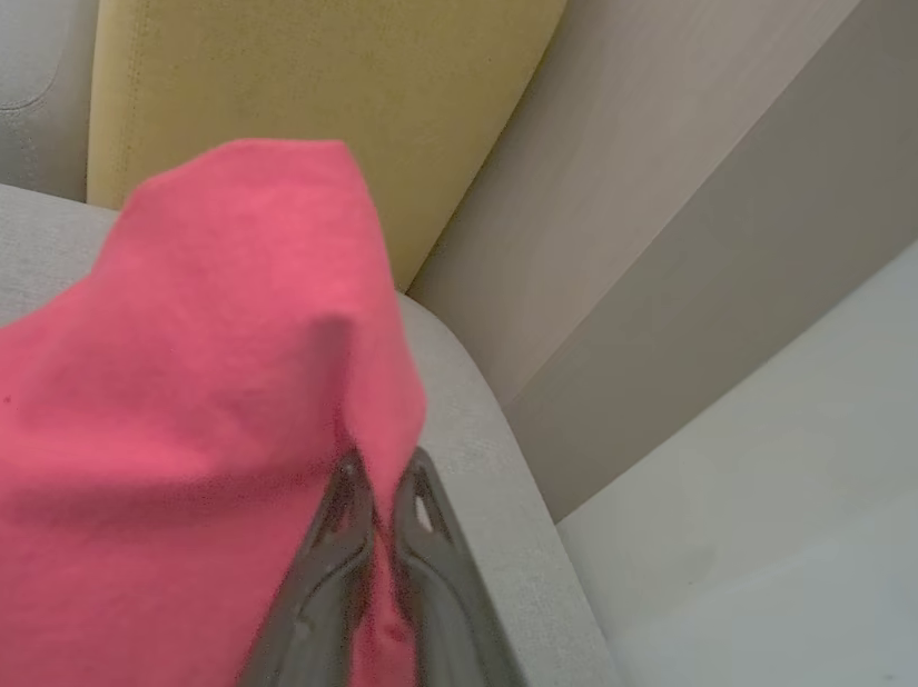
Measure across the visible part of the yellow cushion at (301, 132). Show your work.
Actual span ≈ 32.3 cm
Endpoints: (89, 132), (500, 132)
Span in pixels = 500 − 89 = 411 px
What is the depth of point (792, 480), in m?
0.495
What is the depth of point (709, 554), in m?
0.561
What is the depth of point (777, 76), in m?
0.289
